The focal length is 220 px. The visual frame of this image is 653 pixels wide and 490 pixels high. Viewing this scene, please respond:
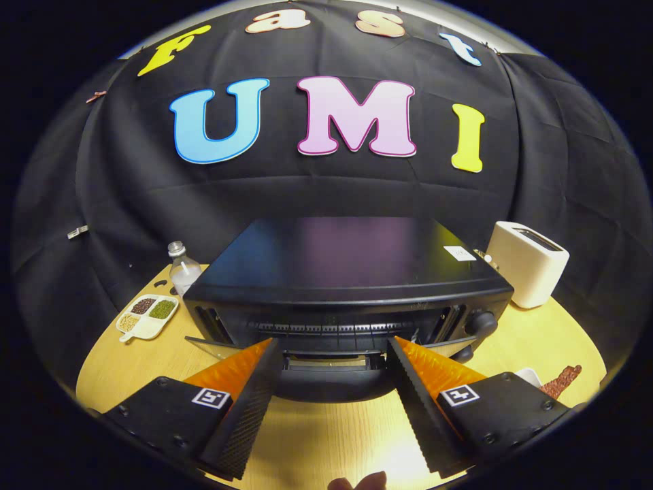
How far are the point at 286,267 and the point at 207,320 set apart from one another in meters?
0.104

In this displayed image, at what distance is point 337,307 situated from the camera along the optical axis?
6.54 inches

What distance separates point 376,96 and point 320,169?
0.317 meters

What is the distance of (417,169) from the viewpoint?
2.014 ft

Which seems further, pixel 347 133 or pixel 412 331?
pixel 347 133

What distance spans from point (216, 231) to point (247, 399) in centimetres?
67.3

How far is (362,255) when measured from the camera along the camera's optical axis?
23.5 centimetres

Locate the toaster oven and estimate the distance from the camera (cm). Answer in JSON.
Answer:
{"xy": [347, 286], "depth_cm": 18.6}

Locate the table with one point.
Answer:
(516, 339)

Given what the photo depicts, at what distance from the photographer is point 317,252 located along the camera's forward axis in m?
0.244

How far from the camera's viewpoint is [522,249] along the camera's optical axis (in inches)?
13.74

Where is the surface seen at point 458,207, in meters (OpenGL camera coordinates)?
(0.464, 0.158, -0.677)

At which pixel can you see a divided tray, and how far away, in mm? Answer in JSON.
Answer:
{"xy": [147, 318], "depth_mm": 340}

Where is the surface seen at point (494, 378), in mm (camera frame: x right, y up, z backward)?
(74, -66, -58)

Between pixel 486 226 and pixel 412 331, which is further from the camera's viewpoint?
pixel 486 226

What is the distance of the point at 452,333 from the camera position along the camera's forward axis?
0.622 ft

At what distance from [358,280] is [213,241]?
61.5 centimetres

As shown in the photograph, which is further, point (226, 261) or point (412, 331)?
point (412, 331)

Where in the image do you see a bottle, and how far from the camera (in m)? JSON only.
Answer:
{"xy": [183, 268], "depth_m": 0.298}

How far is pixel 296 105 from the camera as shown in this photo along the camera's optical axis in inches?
19.86

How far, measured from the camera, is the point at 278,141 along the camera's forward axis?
55.2 cm
